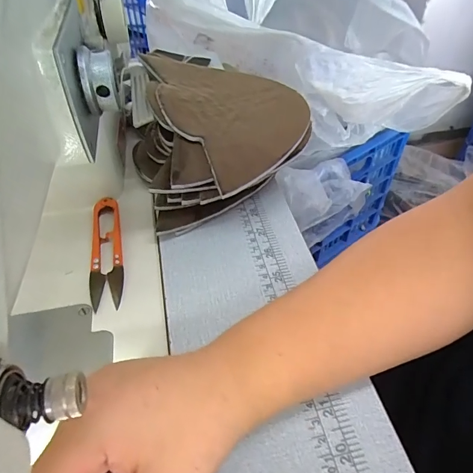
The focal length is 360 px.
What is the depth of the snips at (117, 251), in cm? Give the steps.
Edges: (115, 200), (115, 309)
Real size ≈ 9.2 cm
Apparent size = 309 - 200 = 109 px
Depth = focal length × real size / apparent size = 360 × 9.2 / 109 = 30.4 cm
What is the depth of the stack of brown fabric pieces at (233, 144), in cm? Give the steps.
Edges: (157, 51), (158, 235)
Real size ≈ 18.6 cm
Apparent size = √((158 - 157)² + (235 - 51)²) = 184 px
Depth = focal length × real size / apparent size = 360 × 18.6 / 184 = 36.4 cm
